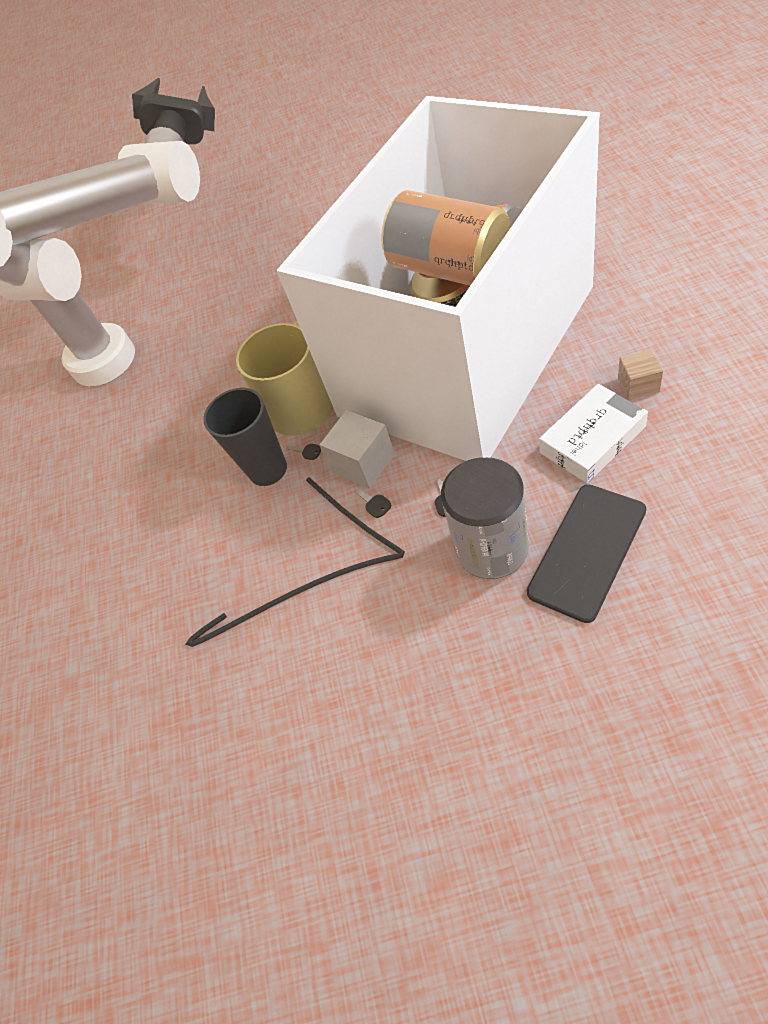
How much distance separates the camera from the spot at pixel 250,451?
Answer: ~766 millimeters
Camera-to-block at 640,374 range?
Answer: ~757 millimeters
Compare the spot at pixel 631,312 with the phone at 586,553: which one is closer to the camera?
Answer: the phone at 586,553
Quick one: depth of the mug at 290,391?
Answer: ~801 millimeters
